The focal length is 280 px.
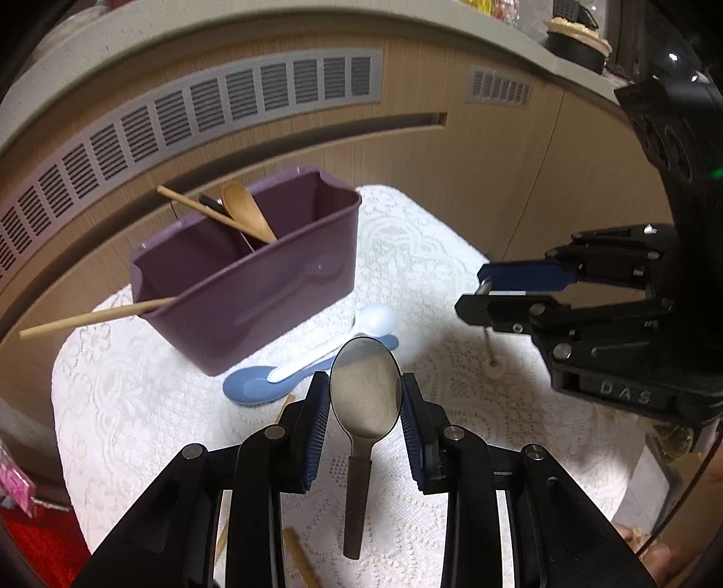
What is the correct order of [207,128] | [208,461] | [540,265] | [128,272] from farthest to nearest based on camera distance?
[128,272] > [207,128] > [540,265] > [208,461]

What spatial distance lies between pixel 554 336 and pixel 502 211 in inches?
31.50

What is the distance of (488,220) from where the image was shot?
2.372 ft

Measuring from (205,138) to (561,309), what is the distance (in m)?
0.330

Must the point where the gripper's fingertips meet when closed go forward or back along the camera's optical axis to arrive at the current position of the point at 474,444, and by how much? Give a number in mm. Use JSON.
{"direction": "back", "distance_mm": 61}

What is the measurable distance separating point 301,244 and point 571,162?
808 millimetres

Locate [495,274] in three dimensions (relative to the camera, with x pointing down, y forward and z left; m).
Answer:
(-0.017, 0.141, -0.073)

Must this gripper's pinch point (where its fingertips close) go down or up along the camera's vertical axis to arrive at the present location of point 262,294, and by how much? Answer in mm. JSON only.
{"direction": "up", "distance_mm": 43}

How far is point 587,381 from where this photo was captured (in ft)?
0.222

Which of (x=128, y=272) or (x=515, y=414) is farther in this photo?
(x=128, y=272)

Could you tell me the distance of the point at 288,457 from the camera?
7.1 cm

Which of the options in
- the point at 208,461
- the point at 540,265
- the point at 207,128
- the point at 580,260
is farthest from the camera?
the point at 207,128

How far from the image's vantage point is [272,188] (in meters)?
0.223

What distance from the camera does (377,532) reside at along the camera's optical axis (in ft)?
0.452

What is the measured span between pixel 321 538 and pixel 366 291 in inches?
8.37

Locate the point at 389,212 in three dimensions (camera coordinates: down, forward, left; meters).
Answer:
(-0.121, 0.345, -0.035)

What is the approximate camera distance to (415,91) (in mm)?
323

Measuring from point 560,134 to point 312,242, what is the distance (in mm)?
803

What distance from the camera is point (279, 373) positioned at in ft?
0.688

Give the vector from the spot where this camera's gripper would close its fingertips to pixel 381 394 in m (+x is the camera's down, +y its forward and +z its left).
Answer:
(0.004, -0.014, -0.008)

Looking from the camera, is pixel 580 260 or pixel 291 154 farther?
pixel 291 154

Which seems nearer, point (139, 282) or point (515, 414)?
point (139, 282)

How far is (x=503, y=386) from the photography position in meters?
0.204

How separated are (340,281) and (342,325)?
0.128 feet

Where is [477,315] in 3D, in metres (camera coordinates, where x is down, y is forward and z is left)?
(0.005, 0.133, -0.058)

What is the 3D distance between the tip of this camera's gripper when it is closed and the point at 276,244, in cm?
9.9

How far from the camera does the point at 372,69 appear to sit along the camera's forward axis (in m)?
0.266
